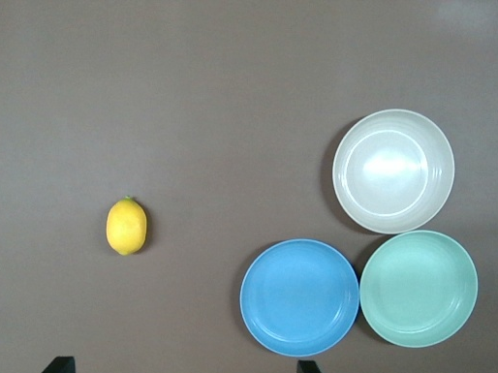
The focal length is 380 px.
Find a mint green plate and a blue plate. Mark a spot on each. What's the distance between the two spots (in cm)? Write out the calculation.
Mint green plate: pixel (419, 285), depth ~ 63.2 cm
Blue plate: pixel (298, 295), depth ~ 63.7 cm
Offset across the image ~ 20.4 cm
Depth offset = 63.7 - 63.2 = 0.5 cm
Distance = sqrt(offset across the image**2 + depth offset**2) = sqrt(20.4**2 + 0.5**2) = 20.4 cm
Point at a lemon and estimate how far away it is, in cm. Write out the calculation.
Location: (126, 222)
Opposite edges: (126, 197), (126, 254)
Apparent size = 254 - 197 = 57 px
Physical size ~ 8.9 cm
Distance = focal length * physical size / apparent size = 380 * 8.9 / 57 = 59.3 cm
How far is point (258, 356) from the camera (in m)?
0.653
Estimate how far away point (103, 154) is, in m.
0.619
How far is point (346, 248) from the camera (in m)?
0.636
